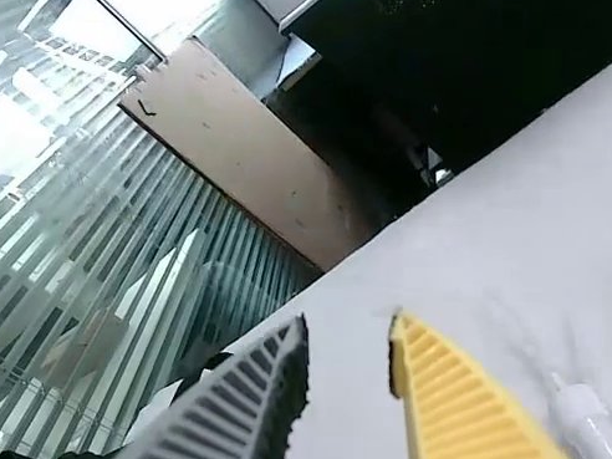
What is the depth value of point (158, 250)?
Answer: ~100.4cm.
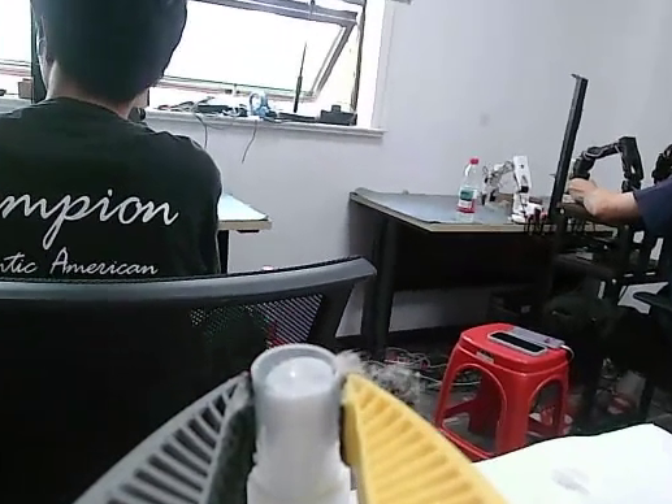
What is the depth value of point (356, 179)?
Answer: ~230.8cm.
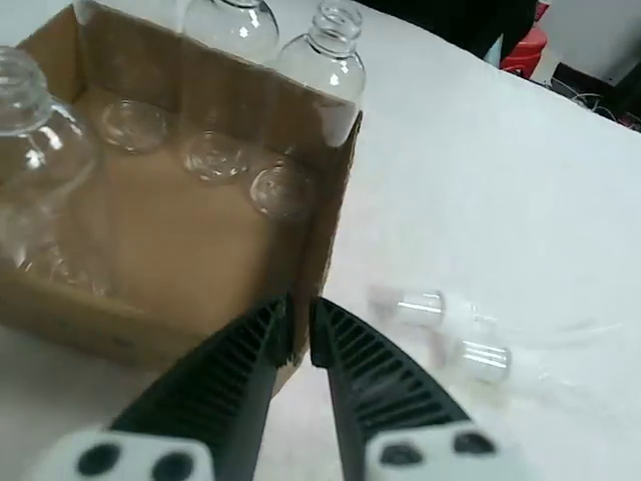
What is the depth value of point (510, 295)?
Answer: ~28.1cm.
